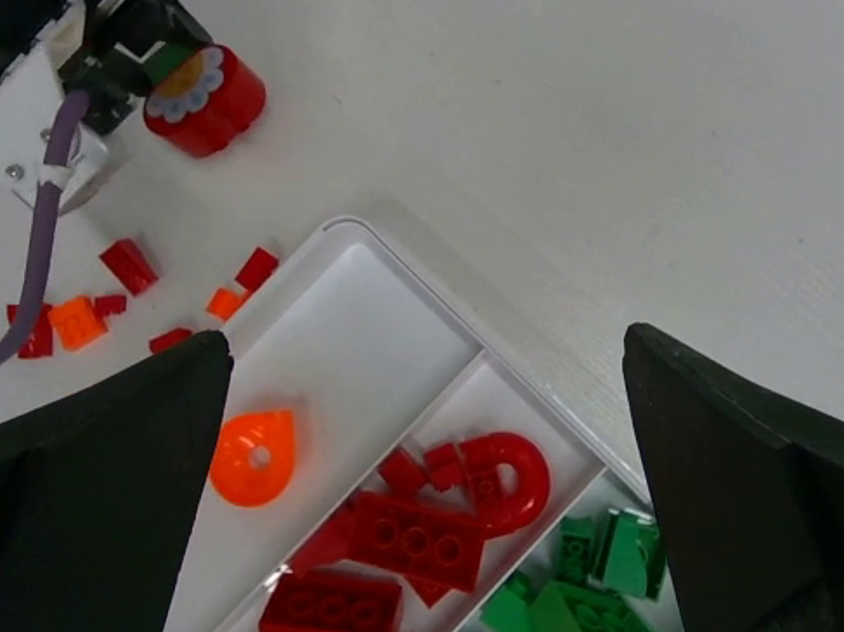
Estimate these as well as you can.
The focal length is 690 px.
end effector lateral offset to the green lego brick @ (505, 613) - Right by 3.1 centimetres.
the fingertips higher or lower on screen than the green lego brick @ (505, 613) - Higher.
